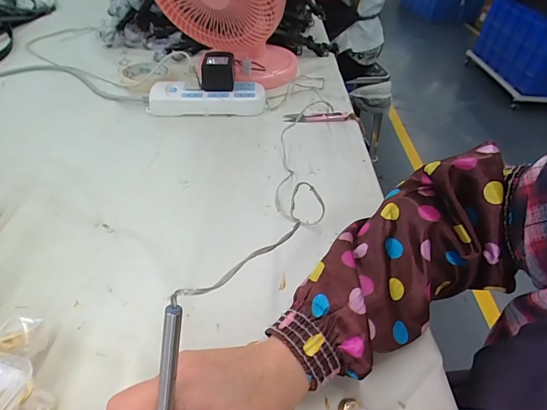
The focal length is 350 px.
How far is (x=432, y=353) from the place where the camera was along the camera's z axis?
289mm

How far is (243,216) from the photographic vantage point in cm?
40.2

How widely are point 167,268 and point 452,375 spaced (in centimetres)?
38.4

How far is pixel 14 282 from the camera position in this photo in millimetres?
326

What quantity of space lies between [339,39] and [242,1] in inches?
30.84

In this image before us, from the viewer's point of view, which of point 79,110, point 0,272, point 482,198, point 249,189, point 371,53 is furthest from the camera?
point 371,53

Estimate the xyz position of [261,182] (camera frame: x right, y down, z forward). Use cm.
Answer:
(-1.6, -2.9, 45.5)

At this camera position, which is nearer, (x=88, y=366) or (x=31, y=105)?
(x=88, y=366)

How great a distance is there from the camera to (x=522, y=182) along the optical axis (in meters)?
0.27

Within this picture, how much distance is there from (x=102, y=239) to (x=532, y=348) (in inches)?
14.95

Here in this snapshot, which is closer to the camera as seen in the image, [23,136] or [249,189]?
[249,189]

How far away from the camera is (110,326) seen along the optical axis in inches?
11.92

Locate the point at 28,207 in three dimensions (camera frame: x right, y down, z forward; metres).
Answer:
(-0.281, 0.002, 0.405)

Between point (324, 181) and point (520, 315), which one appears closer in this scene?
point (520, 315)

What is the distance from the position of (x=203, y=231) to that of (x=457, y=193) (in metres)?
0.25

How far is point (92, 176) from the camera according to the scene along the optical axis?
45.0 centimetres

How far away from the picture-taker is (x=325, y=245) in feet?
1.24

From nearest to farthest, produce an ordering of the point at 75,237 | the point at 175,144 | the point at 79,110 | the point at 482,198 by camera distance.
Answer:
the point at 482,198 → the point at 75,237 → the point at 175,144 → the point at 79,110

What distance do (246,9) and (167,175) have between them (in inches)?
11.98

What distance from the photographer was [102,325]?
0.30 metres

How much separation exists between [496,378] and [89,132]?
1.863 feet

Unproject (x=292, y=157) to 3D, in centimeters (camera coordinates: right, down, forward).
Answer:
(2.7, -6.6, 49.1)

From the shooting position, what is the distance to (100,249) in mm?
361
